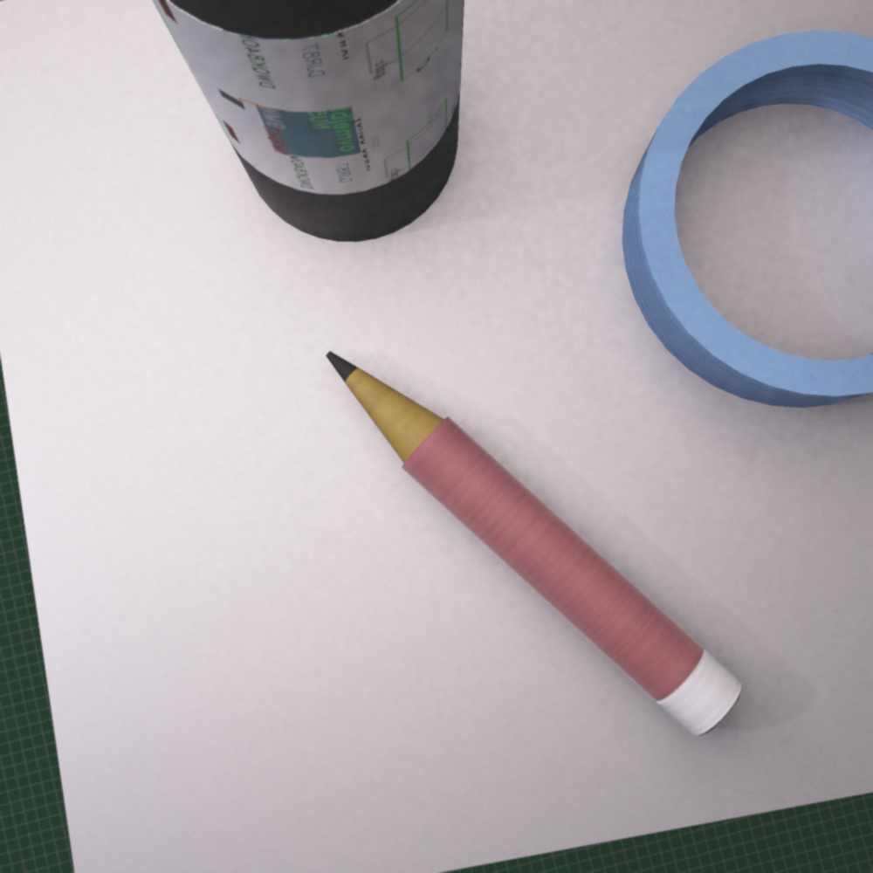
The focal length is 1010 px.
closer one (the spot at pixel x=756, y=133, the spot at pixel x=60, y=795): spot at pixel x=756, y=133
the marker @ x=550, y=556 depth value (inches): 9.9
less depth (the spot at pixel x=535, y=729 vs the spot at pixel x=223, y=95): spot at pixel x=223, y=95
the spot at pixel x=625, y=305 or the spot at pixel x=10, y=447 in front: spot at pixel x=625, y=305
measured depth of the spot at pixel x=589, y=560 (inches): 9.9
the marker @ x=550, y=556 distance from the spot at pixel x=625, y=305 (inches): 2.9
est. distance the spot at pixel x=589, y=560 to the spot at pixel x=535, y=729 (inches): 1.9
